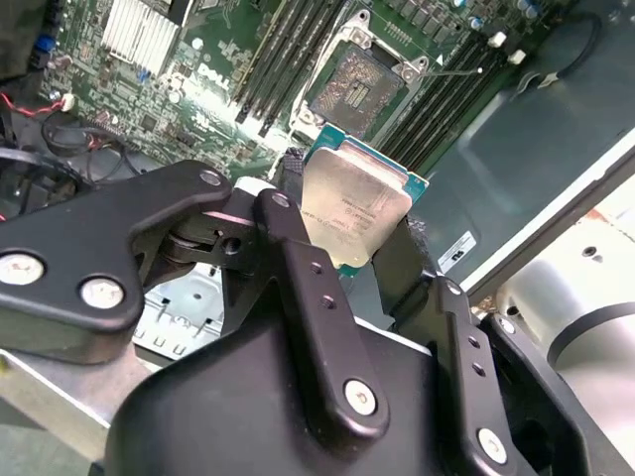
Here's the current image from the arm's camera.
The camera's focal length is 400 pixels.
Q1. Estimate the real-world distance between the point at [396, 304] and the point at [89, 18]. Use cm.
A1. 30.7

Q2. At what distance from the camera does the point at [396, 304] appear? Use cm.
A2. 13.1

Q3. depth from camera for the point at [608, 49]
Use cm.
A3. 22.4

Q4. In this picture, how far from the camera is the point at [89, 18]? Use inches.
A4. 11.2

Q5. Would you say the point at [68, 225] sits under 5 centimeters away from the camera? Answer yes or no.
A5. No.

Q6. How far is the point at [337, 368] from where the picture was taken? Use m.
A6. 0.064

